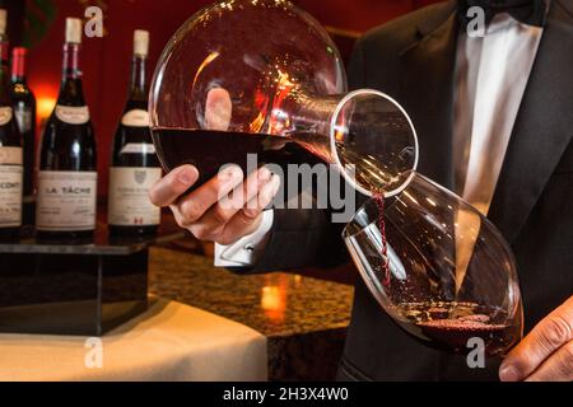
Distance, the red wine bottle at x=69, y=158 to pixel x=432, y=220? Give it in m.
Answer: 0.68 metres
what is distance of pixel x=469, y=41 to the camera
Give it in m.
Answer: 1.47 metres
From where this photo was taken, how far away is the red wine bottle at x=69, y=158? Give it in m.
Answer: 1.56 metres
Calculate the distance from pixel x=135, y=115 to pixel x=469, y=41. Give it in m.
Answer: 0.51 metres
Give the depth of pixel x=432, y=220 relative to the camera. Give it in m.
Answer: 1.05 metres
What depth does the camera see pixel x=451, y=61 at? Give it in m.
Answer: 1.44 metres
